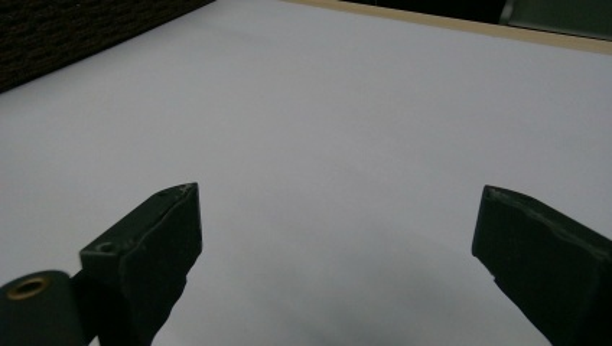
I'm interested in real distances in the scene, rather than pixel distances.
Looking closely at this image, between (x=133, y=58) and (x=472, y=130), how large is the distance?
37.5cm

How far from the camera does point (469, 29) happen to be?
41.5 cm

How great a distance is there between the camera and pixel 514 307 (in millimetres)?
150

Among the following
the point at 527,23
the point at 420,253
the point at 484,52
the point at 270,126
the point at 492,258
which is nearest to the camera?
the point at 492,258

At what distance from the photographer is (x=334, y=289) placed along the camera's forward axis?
16.3cm

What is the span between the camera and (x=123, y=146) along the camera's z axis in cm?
25.7

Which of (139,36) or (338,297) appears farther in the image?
(139,36)

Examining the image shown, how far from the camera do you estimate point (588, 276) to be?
62mm

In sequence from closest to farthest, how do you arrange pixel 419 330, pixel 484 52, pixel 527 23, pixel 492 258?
pixel 492 258, pixel 419 330, pixel 484 52, pixel 527 23

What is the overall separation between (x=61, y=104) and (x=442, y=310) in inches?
14.63

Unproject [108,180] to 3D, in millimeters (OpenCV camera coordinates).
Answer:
(-144, 6, 229)

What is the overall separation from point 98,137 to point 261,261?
19.5 centimetres

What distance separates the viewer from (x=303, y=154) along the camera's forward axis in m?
0.236

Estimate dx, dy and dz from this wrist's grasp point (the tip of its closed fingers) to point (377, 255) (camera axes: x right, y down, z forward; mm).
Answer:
(31, 40, 62)

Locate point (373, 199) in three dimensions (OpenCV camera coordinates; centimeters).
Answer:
(4.3, 1.7, 20.2)

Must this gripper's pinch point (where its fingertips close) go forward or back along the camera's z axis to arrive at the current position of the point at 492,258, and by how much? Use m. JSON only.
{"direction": "back", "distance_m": 0.027}

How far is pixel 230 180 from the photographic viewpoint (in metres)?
0.222

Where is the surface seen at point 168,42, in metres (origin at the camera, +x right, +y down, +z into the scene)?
(-0.175, -0.166, 0.398)

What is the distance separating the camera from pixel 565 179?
202 mm

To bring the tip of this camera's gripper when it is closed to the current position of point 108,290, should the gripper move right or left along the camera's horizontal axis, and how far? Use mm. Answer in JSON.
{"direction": "left", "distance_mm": 46}

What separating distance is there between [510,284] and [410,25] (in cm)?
38.1

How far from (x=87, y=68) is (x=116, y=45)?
6.0 cm

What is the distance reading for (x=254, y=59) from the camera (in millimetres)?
348

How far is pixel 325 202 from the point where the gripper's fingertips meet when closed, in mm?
91

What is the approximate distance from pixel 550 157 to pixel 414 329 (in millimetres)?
161

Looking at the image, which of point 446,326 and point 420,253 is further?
point 420,253

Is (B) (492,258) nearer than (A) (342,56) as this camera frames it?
Yes
